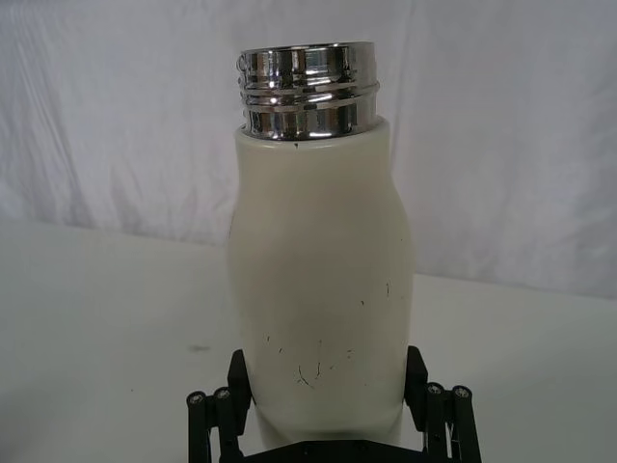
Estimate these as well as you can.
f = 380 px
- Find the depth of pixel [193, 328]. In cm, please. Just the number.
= 35.2
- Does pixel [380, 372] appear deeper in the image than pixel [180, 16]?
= no
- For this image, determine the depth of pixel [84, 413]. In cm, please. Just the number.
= 27.4
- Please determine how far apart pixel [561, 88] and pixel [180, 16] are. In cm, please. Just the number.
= 41.1
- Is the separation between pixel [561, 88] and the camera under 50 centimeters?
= yes
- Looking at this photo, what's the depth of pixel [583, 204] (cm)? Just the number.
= 37.9
